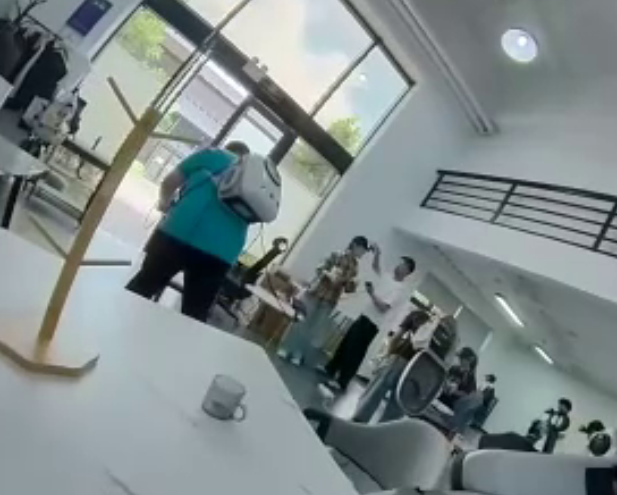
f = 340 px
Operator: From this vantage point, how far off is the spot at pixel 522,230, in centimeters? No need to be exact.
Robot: I'd estimate 367 centimeters.
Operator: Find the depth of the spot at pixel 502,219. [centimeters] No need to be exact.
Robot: The spot at pixel 502,219 sits about 403 centimeters away.
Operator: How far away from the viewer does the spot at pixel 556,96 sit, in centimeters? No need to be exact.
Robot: Its depth is about 426 centimeters.
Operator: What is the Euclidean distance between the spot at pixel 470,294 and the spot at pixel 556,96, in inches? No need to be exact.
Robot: They're about 140 inches apart.
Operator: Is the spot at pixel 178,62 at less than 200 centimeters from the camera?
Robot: No.
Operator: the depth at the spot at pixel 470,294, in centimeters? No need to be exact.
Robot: Roughly 541 centimeters.
